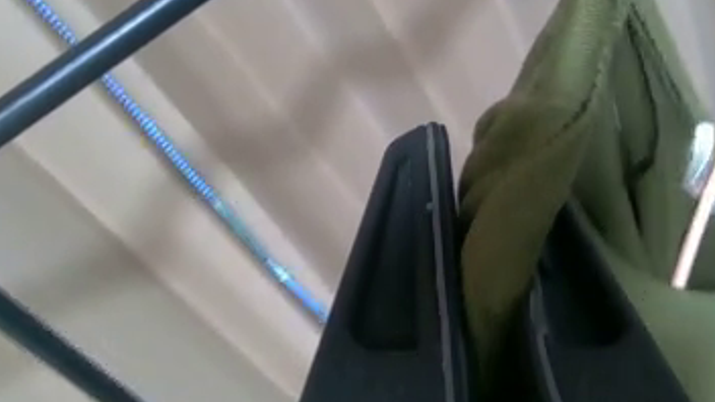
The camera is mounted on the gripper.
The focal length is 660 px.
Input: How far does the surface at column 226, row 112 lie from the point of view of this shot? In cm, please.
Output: Maybe 64.6 cm.
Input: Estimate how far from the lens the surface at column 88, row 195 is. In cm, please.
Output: I'd say 63.4 cm.
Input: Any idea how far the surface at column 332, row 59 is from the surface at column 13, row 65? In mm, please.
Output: My estimate is 273 mm.
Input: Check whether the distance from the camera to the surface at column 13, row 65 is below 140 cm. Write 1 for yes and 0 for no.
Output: 1
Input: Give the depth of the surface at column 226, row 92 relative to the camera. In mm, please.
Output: The depth is 636 mm.
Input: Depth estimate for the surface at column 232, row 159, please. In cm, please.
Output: Looks like 66.9 cm.
